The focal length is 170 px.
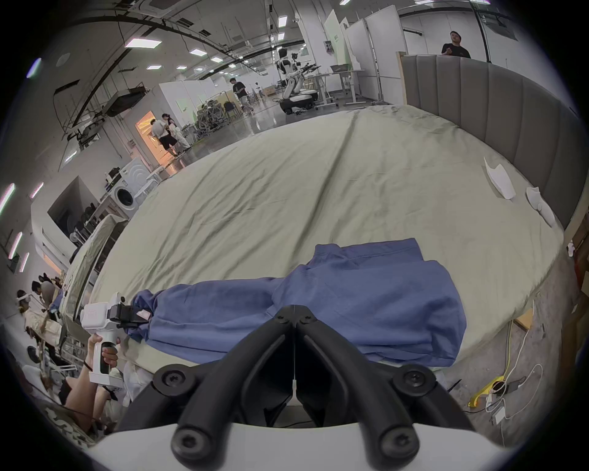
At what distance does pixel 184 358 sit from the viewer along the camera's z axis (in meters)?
0.18

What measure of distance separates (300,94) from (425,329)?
4.43 meters

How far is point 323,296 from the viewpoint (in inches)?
7.43

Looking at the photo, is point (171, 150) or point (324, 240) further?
point (171, 150)

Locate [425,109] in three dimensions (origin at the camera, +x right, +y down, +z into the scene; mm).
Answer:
(728, -700, 613)

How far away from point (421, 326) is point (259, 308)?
0.20 m

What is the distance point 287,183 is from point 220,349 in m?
0.38

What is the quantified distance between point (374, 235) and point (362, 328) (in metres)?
0.15

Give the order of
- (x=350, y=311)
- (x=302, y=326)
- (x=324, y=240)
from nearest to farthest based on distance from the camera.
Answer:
(x=302, y=326), (x=350, y=311), (x=324, y=240)

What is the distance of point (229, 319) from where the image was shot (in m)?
0.20

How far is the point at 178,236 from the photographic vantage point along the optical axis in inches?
16.98

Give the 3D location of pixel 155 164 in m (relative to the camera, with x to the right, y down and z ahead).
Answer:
(-5.995, -3.076, 5.539)

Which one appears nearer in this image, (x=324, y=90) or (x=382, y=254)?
(x=382, y=254)

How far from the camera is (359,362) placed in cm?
5.6

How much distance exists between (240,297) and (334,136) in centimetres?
62.0

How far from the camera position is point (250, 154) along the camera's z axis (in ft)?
2.23

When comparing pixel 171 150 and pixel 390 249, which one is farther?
pixel 171 150

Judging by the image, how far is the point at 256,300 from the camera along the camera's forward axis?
215mm

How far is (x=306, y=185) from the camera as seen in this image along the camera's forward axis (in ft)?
1.31

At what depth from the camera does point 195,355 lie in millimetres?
176

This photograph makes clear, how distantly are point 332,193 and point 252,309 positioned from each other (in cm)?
27.4

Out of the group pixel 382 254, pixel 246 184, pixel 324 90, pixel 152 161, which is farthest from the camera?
pixel 152 161

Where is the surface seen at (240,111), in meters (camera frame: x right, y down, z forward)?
(-2.181, -5.001, 5.668)
